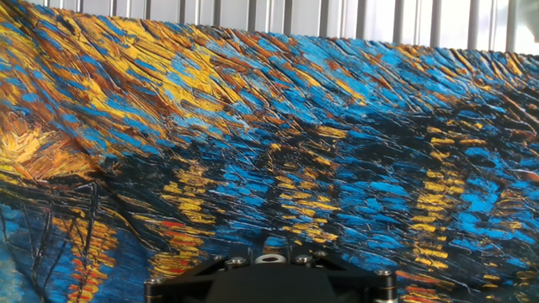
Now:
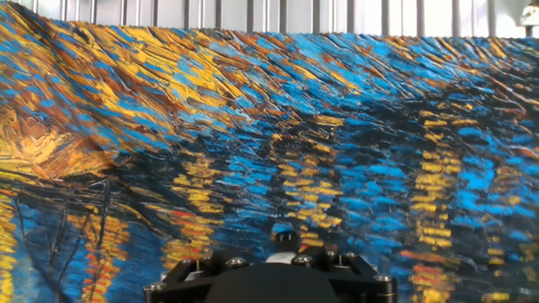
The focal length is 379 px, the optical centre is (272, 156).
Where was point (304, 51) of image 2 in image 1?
[309, 56]
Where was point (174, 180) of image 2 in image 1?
[164, 188]
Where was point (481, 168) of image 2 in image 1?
[485, 191]
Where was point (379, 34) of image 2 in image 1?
[390, 42]
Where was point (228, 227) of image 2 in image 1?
[219, 238]
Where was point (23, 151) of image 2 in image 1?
[4, 148]
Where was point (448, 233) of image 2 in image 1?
[445, 255]
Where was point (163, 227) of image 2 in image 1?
[151, 239]
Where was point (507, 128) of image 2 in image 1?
[516, 150]
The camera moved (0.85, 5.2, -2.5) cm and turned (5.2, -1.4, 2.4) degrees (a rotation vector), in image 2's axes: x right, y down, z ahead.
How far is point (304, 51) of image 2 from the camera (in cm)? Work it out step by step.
Match in image 1: (309, 56)
Lens distortion: small
With the camera's turn undone = (309, 56) rotated by (-5.2, 1.4, -2.4) degrees = (314, 90)
Disparity in y = 90 - 51 = 39 px
Pixels from centre = 90 - 156 = -66 px
Depth = (focal length * move down - pixels from centre * move ahead) / disparity = (379 * 5.2 - (-66) * (-2.5)) / 39 = (1970.8 - 165) / 39 = 1805.8 / 39 = 46.3 cm
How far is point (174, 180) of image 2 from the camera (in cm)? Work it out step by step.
Match in image 1: (164, 188)
Lens distortion: small
With the camera's turn undone = (164, 188) rotated by (-5.2, 1.4, -2.4) degrees = (175, 227)
Disparity in y = 227 - 180 = 47 px
Pixels from centre = 227 - 156 = 71 px
Depth = (focal length * move down - pixels from centre * move ahead) / disparity = (379 * 5.2 - 71 * (-2.5)) / 47 = (1970.8 - (-177.5)) / 47 = 2148.3 / 47 = 45.7 cm
